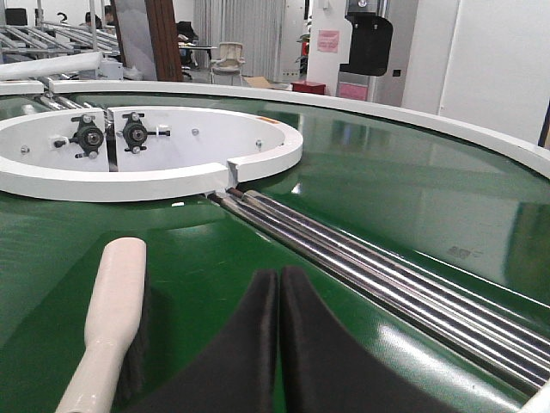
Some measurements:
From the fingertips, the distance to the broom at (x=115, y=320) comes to 209 millimeters.
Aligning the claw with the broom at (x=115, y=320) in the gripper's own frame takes 107 millimeters to the left and 114 millimeters down.
